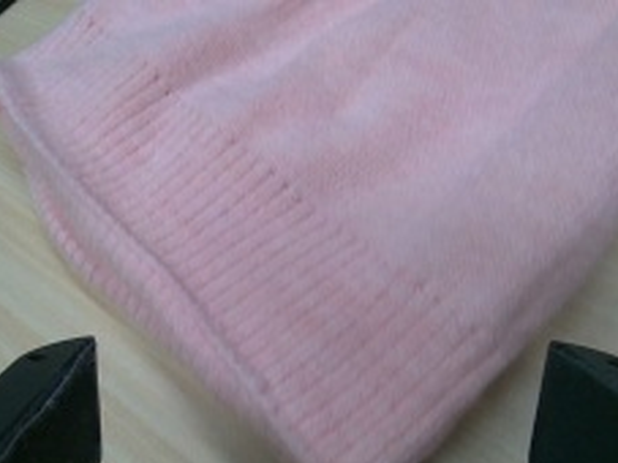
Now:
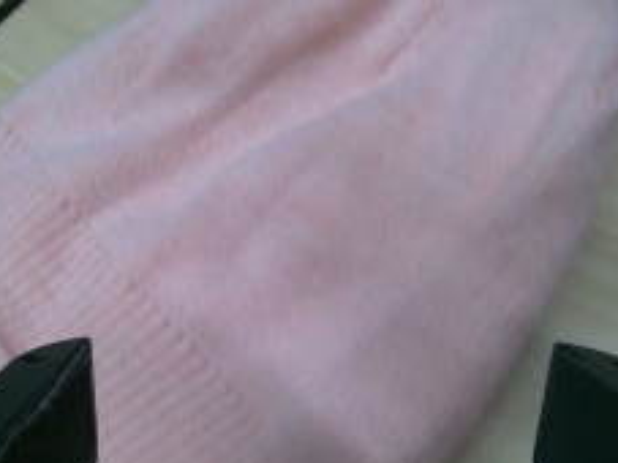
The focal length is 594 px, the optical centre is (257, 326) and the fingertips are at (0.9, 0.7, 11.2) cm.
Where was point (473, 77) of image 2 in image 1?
out of view
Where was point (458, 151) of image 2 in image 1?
out of view
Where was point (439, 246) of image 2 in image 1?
[561, 73]
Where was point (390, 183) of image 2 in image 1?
[502, 25]
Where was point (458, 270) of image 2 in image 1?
[584, 91]
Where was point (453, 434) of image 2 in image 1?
[574, 268]
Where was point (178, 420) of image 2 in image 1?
[290, 258]
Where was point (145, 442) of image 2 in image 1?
[255, 279]
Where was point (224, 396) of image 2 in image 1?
[336, 234]
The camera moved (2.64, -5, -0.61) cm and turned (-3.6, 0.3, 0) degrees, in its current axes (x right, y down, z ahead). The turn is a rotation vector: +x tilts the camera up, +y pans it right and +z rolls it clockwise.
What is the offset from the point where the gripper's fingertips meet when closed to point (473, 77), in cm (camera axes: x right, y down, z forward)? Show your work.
Match in image 1: out of view, so can't triangulate
Depth: about 16.2 cm
Right of the camera = (x - centre x) * depth / focal length = (473 - 257) * 16.2 / 594 = 5.9 cm
Down from the camera = (y - centre y) * depth / focal length = (77 - 326) * 16.2 / 594 = -6.8 cm
From the fingertips = (right, down, depth) - fingertips = (5.9, -6.8, 16.2) - (0.9, 0.7, 11.2) = (5.0, -7.5, 5.0) cm
Is that point where the fingertips would close? no
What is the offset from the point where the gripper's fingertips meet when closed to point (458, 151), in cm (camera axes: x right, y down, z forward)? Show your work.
Match in image 1: out of view, so can't triangulate
Depth: about 15.5 cm
Right of the camera = (x - centre x) * depth / focal length = (458 - 257) * 15.5 / 594 = 5.2 cm
Down from the camera = (y - centre y) * depth / focal length = (151 - 326) * 15.5 / 594 = -4.6 cm
From the fingertips = (right, down, depth) - fingertips = (5.2, -4.6, 15.5) - (0.9, 0.7, 11.2) = (4.3, -5.3, 4.3) cm
Is that point where the fingertips would close? no
